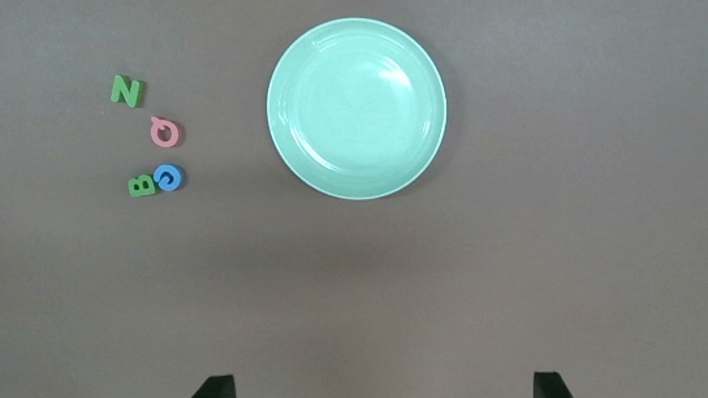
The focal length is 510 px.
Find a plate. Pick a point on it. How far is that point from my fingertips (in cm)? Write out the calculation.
Where the fingertips would meet: pixel (384, 381), depth ≈ 16.4 cm
Plate: pixel (355, 91), depth ≈ 57.3 cm
Ahead = object depth - fingertip depth = 57.3 - 16.4 = 40.9 cm
Right of the fingertips ≈ -6.0 cm
Down from the fingertips ≈ -18.1 cm
Straight-line distance = √(ahead² + right² + down²) = √(40.9² + (-6.0)² + (-18.1)²) = 45.1 cm
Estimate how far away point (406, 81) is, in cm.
56.9
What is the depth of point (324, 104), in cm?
57.6
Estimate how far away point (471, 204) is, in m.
0.599
